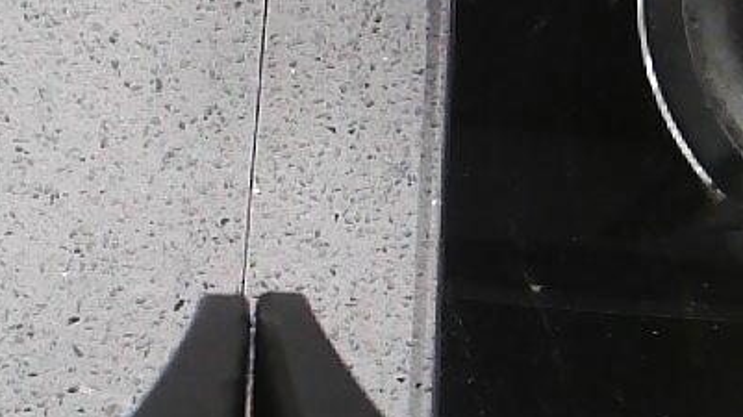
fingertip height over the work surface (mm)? The drop is 151mm.
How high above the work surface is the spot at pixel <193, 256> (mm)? Its height is 0mm.
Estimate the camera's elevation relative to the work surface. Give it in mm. It's 275mm up.
